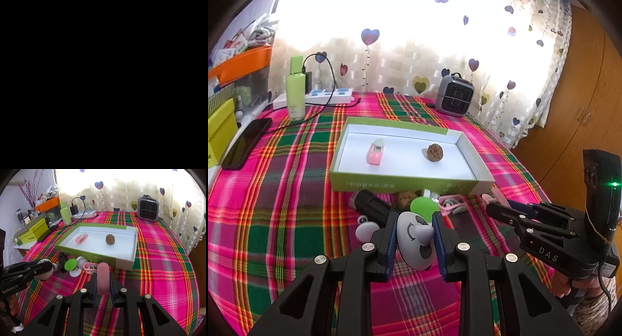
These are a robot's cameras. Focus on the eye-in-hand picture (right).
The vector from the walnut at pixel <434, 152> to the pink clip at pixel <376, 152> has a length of 100 mm.
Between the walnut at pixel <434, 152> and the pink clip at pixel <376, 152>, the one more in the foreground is the pink clip.
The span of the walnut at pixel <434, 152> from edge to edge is 29 mm.
